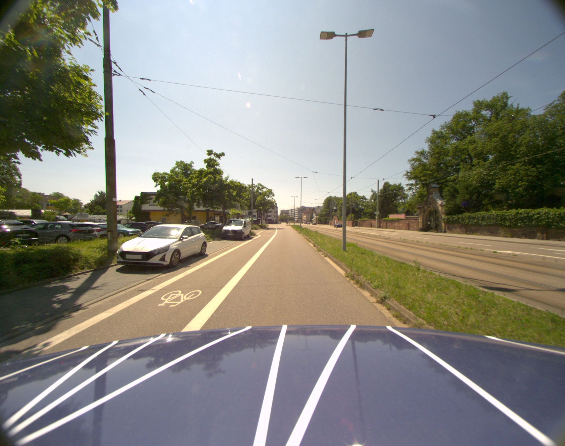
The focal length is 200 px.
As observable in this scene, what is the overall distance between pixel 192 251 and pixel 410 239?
18861 millimetres

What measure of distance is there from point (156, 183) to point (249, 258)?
2241 cm

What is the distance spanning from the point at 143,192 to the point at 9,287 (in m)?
40.4

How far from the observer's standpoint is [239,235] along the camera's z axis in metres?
17.5

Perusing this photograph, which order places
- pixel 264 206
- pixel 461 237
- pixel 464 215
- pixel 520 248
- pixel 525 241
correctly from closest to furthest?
1. pixel 520 248
2. pixel 525 241
3. pixel 461 237
4. pixel 464 215
5. pixel 264 206

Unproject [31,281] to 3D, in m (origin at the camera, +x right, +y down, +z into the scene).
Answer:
(-6.09, 1.42, 4.97)

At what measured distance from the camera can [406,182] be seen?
29317 millimetres

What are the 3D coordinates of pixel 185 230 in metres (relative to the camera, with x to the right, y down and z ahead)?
(-4.00, 0.31, 8.39)

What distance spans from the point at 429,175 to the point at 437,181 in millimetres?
1955

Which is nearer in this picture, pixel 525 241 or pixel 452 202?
pixel 525 241

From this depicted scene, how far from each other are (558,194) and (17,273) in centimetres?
5448

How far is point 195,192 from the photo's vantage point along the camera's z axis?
843 inches

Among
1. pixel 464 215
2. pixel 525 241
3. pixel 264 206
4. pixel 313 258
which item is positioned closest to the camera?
pixel 313 258

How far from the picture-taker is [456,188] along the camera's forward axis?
23771 mm

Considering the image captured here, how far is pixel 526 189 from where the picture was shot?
860 inches

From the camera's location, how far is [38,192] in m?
62.9

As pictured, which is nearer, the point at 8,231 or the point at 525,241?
the point at 8,231

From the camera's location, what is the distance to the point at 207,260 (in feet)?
30.3

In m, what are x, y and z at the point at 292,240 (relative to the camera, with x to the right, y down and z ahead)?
(0.84, 1.47, 16.88)

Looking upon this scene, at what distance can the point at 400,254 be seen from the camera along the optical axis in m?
10.3

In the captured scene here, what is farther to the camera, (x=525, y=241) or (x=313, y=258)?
(x=525, y=241)

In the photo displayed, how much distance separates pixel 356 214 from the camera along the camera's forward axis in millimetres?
78872

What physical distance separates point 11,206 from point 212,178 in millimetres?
34180
